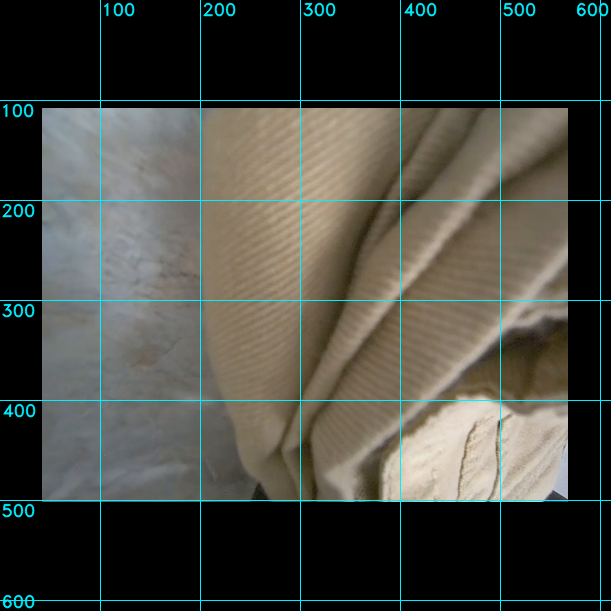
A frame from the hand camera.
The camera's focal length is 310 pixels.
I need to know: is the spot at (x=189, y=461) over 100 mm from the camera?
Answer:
no
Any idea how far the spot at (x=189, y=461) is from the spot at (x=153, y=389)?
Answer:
Straight line: 22 mm.
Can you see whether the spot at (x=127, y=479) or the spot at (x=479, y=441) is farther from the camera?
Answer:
The spot at (x=479, y=441) lies farther out.
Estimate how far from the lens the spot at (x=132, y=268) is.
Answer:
I'd say 53 mm.
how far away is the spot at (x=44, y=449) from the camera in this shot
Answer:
Somewhere near 56 mm.
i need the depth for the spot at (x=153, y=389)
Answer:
64 mm, roughly.
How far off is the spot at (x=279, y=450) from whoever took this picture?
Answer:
It's roughly 76 mm from the lens.
